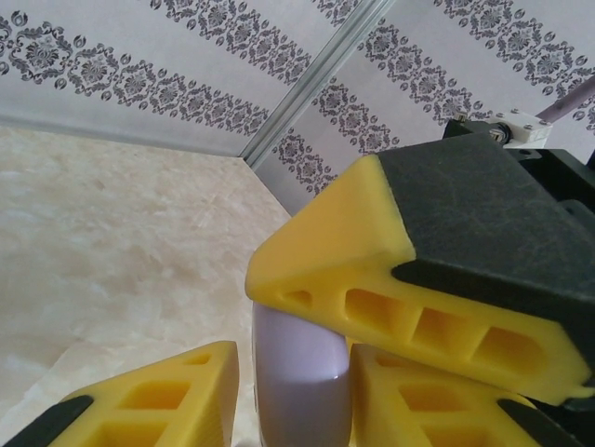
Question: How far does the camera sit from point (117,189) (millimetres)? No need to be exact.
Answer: 425 mm

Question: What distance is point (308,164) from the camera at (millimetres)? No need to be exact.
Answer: 770 mm

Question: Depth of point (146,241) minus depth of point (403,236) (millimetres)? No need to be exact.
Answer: 337 mm

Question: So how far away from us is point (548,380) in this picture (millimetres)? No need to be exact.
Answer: 60 mm

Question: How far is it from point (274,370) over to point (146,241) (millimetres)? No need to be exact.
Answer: 358 mm

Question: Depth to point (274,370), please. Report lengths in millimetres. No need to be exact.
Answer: 76 mm

